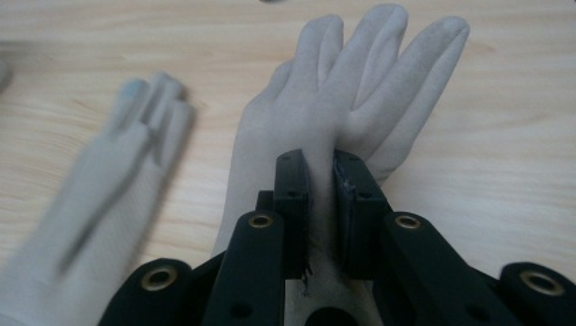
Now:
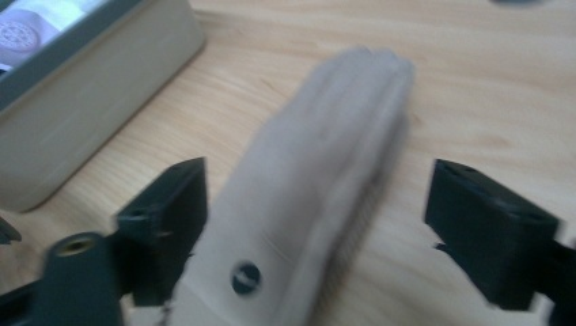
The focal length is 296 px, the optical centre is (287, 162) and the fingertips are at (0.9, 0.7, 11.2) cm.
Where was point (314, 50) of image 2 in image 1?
[122, 63]
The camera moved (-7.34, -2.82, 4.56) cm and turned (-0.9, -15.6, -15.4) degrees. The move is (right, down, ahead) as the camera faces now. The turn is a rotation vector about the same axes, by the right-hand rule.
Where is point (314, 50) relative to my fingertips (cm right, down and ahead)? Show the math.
Match in image 1: (122, 63)
Lens distortion: small
Without the rotation = (122, 63) rotated by (0.9, 15.6, 15.4) degrees = (243, 40)
Disparity in x = 243 − 314 = -71 px
Pixels from centre = 243 − 287 = -44 px
Depth = (focal length × move right − pixels from centre × move ahead) ÷ disparity = (296 × (-7.34) − (-44) × 4.56) ÷ (-71) = (-2172.64 − (-200.64)) ÷ (-71) = -1972 ÷ (-71) = 27.8 cm
Right of the camera = (x − centre x) × depth ÷ focal length = (314 − 287) × 27.8 ÷ 296 = 2.5 cm
Down from the camera = (y − centre y) × depth ÷ focal length = (50 − 162) × 27.8 ÷ 296 = -10.5 cm
From the fingertips = (right, down, depth) − fingertips = (2.5, -10.5, 27.8) − (0.9, 0.7, 11.2) = (1.6, -11.2, 16.6) cm
Between the fingers? no
